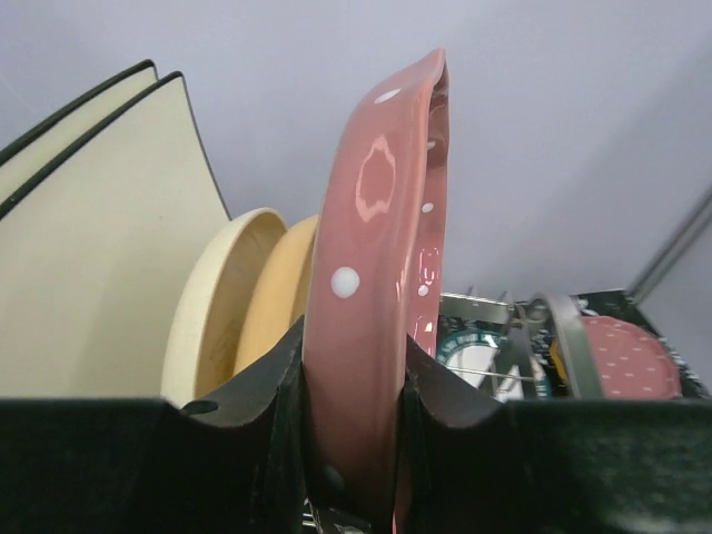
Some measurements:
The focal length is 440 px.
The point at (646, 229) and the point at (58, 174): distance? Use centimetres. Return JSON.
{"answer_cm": 91.6}
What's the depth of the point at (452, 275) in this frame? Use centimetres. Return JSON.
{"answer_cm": 78.7}
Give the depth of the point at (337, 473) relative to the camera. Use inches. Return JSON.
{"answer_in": 3.9}
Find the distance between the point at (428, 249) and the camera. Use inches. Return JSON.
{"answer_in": 10.0}
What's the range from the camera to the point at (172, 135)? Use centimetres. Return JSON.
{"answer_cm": 26.5}
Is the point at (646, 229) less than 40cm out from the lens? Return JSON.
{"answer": false}
